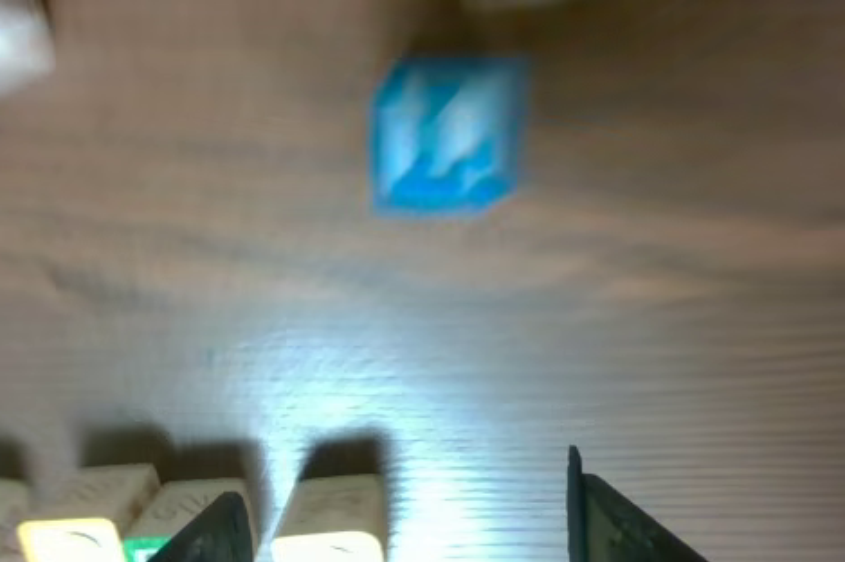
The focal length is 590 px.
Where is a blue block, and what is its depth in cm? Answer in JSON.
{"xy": [451, 99], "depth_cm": 13.0}
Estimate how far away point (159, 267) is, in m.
0.18
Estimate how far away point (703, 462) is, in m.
0.19
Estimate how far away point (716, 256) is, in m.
0.17
